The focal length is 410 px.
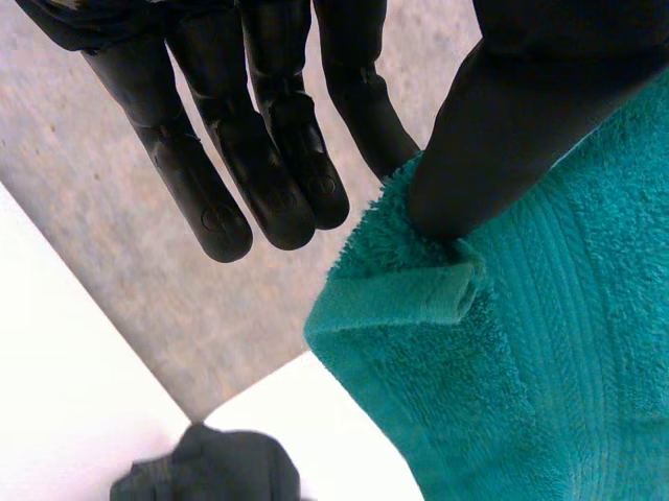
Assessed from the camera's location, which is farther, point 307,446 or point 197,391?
point 197,391

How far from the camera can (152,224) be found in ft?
2.310

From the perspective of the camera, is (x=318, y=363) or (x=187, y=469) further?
(x=318, y=363)

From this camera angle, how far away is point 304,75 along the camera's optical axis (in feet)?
2.355

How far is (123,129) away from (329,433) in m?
0.575

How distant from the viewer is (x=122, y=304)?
2.351ft

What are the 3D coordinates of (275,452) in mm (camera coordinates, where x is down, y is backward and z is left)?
(258, -528, 78)

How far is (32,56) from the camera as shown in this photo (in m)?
0.617

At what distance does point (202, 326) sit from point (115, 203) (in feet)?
0.860

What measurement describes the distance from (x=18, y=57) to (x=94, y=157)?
0.169 metres

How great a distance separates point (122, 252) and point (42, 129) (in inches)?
8.81

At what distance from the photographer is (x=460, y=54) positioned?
776 mm

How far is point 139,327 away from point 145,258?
0.417 feet

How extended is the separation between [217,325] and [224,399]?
0.154m

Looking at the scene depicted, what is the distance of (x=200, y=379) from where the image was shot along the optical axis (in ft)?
2.549

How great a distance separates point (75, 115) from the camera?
0.646 m

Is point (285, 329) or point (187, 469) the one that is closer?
point (187, 469)

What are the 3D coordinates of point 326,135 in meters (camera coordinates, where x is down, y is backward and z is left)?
(-0.217, -0.747, 0.016)

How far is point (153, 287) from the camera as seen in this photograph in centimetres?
72.4

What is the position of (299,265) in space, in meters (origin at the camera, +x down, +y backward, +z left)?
(0.022, -0.782, 0.068)

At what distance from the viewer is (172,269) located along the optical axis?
0.726m
